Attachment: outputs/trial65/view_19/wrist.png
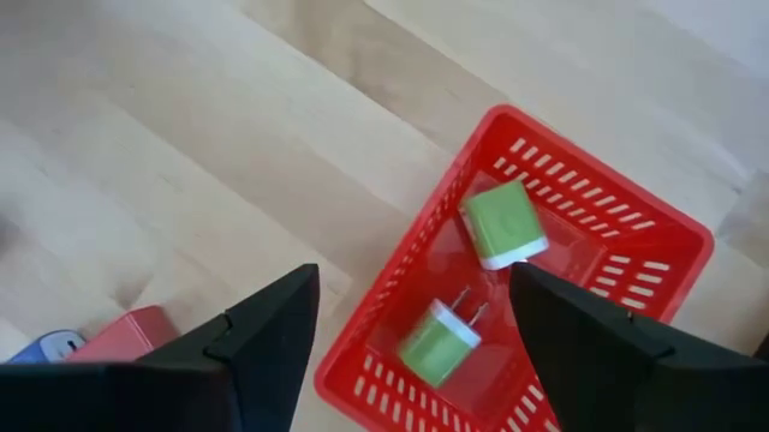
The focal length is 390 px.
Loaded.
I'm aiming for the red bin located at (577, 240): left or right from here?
right

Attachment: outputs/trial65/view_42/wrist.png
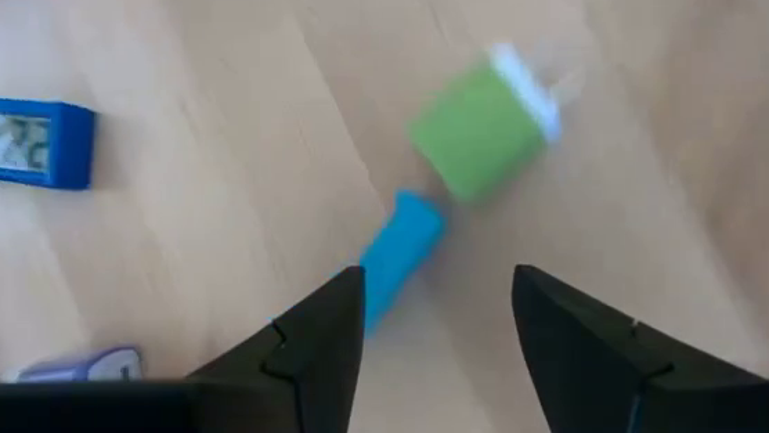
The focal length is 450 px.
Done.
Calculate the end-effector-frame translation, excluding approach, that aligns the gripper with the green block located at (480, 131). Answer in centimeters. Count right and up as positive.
1.2, 3.1

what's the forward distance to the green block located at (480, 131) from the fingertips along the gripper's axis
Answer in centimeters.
3.5

